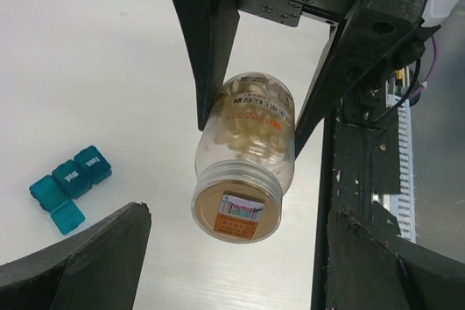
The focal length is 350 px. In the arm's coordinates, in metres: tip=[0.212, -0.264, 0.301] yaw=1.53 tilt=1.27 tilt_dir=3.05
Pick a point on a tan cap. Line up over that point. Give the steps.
Tan cap: at (236, 211)
Spot straight below the gripper: (237, 212)
Gap right in the picture ≈ -0.001 m
Gap up in the picture ≈ 0.000 m
Picture right, in the arm's axes = (cos(yaw), sin(yaw)) = (cos(1.53), sin(1.53)) = (0.041, 0.999)
Picture up, in the arm's axes = (-sin(yaw), cos(yaw)) = (-0.999, 0.041)
Move = gap right * picture right + gap up * picture up = -0.001 * (0.041, 0.999) + 0.000 * (-0.999, 0.041) = (0.000, -0.001) m
Goal = tip + move = (0.212, -0.264) + (0.000, -0.001) = (0.212, -0.265) m
Distance to move = sqrt(0.000^2 + (-0.001)^2) = 0.001 m
Lined up to begin with (within 0.02 m)? 0.001 < 0.02, so yes
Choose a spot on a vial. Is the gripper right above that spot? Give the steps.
Vial: at (245, 154)
Spot straight below the gripper: (237, 212)
Gap right in the picture ≈ 0.002 m
Gap up in the picture ≈ 0.024 m
Picture right, in the arm's axes = (cos(yaw), sin(yaw)) = (cos(1.53), sin(1.53)) = (0.041, 0.999)
Picture up, in the arm's axes = (-sin(yaw), cos(yaw)) = (-0.999, 0.041)
Move = gap right * picture right + gap up * picture up = 0.002 * (0.041, 0.999) + 0.024 * (-0.999, 0.041) = (-0.024, 0.003) m
Goal = tip + move = (0.212, -0.264) + (-0.024, 0.003) = (0.188, -0.261) m
Distance to move = sqrt((-0.024)^2 + 0.003^2) = 0.024 m
Lined up (within 0.02 m)? 0.024 >= 0.02, so no
